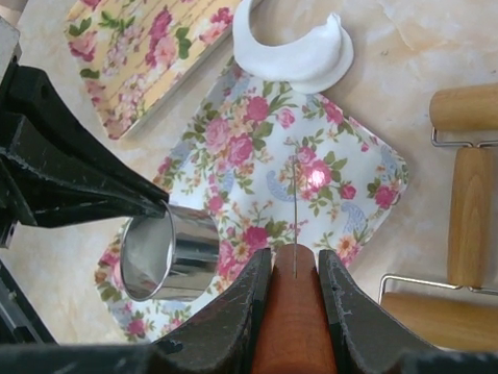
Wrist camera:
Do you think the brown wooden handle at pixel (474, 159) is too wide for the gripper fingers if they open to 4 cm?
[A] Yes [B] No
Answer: [B]
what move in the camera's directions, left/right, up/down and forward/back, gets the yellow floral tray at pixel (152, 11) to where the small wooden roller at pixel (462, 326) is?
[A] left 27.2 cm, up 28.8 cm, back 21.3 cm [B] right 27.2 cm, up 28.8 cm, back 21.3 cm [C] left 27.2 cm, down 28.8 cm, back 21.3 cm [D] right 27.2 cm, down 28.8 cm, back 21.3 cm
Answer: [D]
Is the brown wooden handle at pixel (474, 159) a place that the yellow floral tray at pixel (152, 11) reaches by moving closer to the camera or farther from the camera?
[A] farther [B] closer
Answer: [B]
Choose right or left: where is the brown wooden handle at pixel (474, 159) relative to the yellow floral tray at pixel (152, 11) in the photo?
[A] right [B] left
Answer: [A]
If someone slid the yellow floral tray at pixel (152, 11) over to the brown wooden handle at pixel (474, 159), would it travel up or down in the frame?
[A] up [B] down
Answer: [B]
